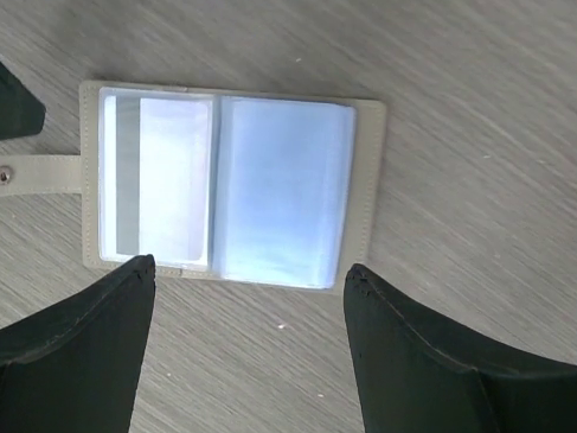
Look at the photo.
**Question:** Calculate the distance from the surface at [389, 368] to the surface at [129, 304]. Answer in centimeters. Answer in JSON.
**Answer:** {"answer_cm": 6.6}

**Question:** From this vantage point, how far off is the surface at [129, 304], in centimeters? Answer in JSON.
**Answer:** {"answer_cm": 11.9}

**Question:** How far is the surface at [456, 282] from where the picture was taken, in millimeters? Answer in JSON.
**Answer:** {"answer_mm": 255}

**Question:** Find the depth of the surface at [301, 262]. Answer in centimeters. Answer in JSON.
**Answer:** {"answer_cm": 24.6}

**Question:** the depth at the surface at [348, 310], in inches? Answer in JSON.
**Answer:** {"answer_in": 5.6}

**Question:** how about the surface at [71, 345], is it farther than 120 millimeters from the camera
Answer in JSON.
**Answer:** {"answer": false}

